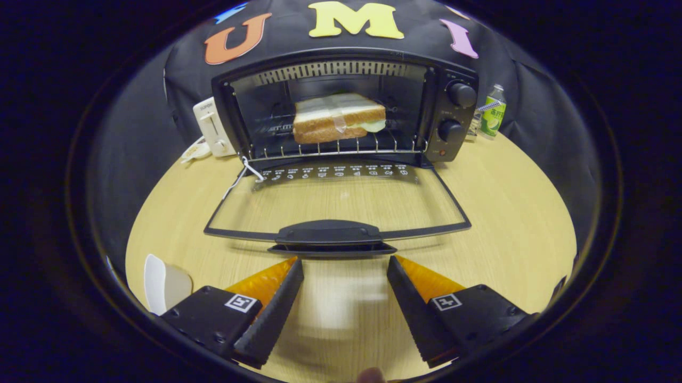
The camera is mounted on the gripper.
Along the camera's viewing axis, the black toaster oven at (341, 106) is 187 mm out.
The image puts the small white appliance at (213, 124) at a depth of 228 mm.
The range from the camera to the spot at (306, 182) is 237 mm.
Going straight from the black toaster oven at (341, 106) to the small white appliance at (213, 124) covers 256 mm.
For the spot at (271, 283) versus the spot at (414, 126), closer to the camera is the spot at (271, 283).
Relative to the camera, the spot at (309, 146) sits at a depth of 210 mm.
